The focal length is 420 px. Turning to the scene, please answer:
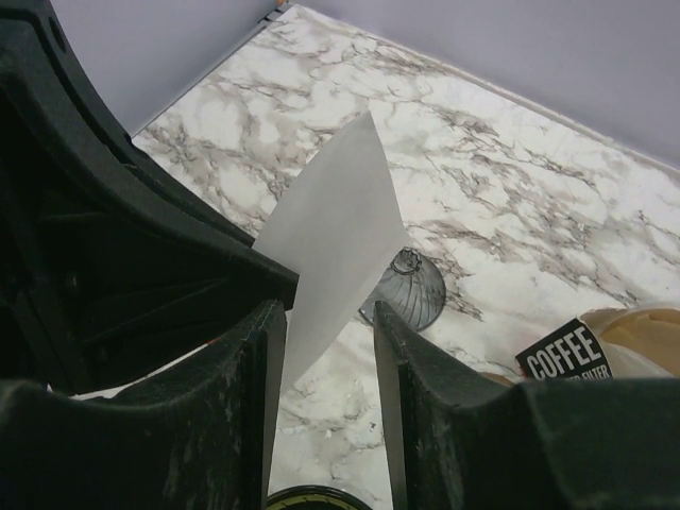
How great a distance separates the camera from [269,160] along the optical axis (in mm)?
588

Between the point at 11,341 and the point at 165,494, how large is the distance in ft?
0.288

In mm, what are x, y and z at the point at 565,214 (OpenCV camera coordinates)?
(287, -57, 533)

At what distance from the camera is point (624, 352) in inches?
12.81

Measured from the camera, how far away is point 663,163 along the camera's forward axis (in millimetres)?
563

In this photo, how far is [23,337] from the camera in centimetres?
11.2

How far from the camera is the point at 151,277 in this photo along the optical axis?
0.127m

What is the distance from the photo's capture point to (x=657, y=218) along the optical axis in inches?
20.70

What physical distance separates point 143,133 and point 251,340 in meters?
0.623

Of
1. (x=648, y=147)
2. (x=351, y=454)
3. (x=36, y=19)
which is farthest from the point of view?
(x=648, y=147)

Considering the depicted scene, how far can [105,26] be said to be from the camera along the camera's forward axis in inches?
21.71

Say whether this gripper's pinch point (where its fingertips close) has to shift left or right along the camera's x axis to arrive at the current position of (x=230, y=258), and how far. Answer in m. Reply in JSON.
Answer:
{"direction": "left", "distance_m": 0.031}

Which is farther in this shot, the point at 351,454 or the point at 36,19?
the point at 351,454

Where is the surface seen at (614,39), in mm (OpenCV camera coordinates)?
(329, -264, 498)

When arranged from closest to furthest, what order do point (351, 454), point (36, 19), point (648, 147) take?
point (36, 19) < point (351, 454) < point (648, 147)

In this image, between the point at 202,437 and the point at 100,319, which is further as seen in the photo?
the point at 100,319

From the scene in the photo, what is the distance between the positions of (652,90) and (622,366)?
39.1 cm

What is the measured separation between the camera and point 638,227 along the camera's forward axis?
0.520 metres

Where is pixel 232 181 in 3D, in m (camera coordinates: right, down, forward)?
(-0.153, -0.106, 0.575)

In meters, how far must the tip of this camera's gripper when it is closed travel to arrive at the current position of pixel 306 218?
0.035

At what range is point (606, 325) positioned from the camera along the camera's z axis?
1.115 feet

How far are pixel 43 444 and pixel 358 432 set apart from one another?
0.428m

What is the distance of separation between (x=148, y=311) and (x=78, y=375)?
0.087 feet

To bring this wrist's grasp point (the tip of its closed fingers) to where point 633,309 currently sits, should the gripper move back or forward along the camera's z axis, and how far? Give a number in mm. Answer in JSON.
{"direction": "forward", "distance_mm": 180}

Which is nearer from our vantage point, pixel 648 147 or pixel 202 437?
pixel 202 437

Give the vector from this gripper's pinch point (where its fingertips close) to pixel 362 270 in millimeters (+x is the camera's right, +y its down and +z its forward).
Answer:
(13, -15, 12)

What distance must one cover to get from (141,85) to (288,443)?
1.862 feet
